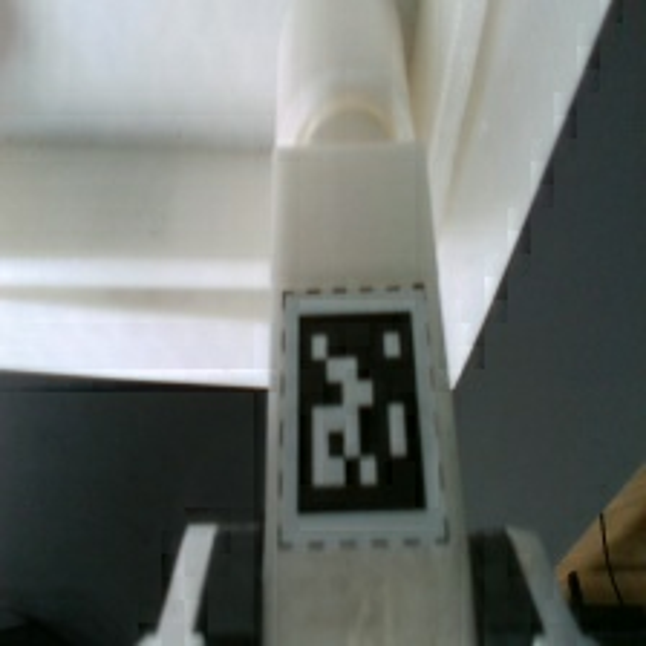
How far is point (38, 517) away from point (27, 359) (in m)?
0.142

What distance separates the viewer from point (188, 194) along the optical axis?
0.134 m

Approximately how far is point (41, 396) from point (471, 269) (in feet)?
0.591

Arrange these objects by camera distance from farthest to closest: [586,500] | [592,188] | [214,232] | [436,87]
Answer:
[586,500] → [592,188] → [214,232] → [436,87]

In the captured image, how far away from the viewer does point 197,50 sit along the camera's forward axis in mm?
125

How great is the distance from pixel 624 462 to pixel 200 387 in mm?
226

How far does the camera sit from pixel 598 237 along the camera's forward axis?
0.549 ft

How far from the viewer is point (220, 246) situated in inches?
5.06

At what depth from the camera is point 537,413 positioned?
223mm

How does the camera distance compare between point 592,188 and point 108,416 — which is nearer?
point 592,188

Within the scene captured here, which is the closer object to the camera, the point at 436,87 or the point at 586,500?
the point at 436,87

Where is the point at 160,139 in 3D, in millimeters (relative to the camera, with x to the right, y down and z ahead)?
(-51, -30, 138)

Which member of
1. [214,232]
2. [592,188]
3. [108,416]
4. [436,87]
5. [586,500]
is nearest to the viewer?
[436,87]

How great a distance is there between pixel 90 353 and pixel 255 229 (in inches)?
2.17

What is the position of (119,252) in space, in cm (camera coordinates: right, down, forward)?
(-5.6, -1.0, 12.4)

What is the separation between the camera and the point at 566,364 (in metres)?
0.204

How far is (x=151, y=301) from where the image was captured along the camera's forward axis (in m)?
0.131

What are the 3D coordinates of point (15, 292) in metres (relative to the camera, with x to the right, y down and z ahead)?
(-0.086, -0.004, 0.126)

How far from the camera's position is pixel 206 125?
0.449 ft

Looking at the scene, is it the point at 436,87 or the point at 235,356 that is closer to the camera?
the point at 436,87

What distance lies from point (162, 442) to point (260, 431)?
4.7cm

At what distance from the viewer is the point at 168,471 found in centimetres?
23.4
